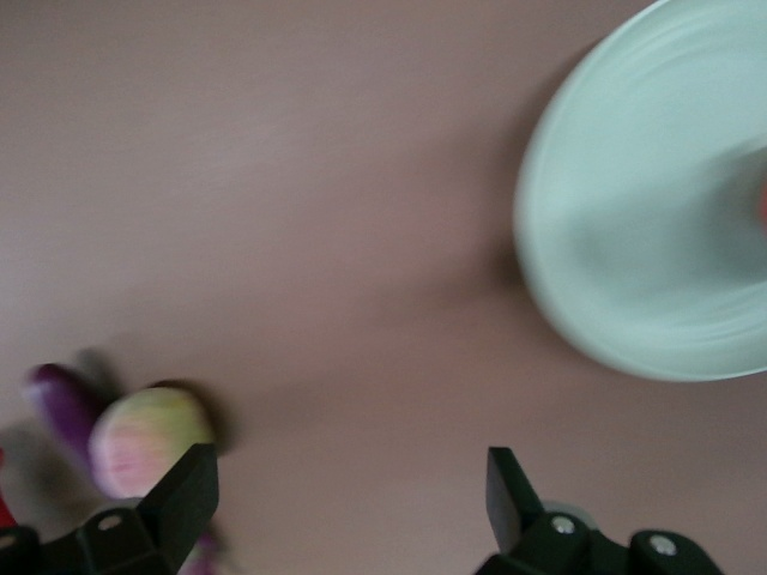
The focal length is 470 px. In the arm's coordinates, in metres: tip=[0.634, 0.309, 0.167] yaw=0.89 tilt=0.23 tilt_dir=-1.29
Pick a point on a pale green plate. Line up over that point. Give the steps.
Pale green plate: at (642, 238)
Going straight down, the gripper lands at: (400, 302)
Gap right in the picture ≈ 0.151 m
Gap up in the picture ≈ 0.049 m
Picture right, in the arm's axes = (cos(yaw), sin(yaw)) = (cos(0.89), sin(0.89)) = (0.629, 0.777)
Picture up, in the arm's axes = (-sin(yaw), cos(yaw)) = (-0.777, 0.629)
Move = gap right × picture right + gap up × picture up = 0.151 × (0.629, 0.777) + 0.049 × (-0.777, 0.629) = (0.057, 0.148) m
Goal = tip + move = (0.634, 0.309) + (0.057, 0.148) = (0.691, 0.457) m
Length of the move = √(0.057² + 0.148²) = 0.159 m
Lined up before the move (within 0.02 m)? 0.159 ≥ 0.02, so no
